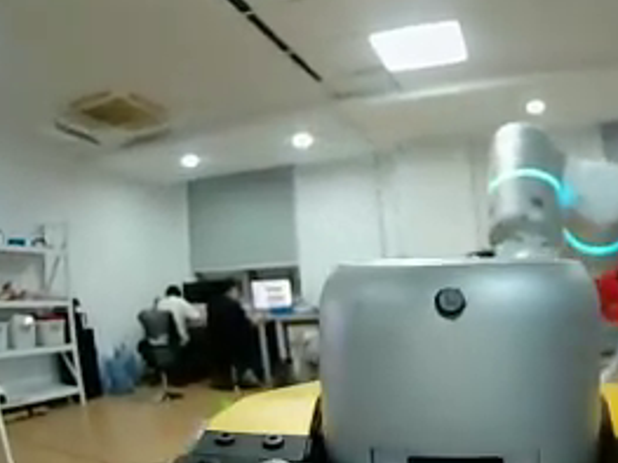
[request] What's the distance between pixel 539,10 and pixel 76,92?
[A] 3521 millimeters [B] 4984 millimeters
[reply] [A] 3521 millimeters
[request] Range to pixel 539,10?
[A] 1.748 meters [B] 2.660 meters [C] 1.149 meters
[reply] [B] 2.660 meters
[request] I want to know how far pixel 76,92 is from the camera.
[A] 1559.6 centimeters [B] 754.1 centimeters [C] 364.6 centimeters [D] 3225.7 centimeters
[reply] [C] 364.6 centimeters
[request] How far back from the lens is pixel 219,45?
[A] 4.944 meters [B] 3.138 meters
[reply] [B] 3.138 meters
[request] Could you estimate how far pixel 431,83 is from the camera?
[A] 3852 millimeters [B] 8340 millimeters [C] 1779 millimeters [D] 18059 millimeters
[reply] [A] 3852 millimeters
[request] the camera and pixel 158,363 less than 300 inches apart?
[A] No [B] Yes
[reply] [B] Yes
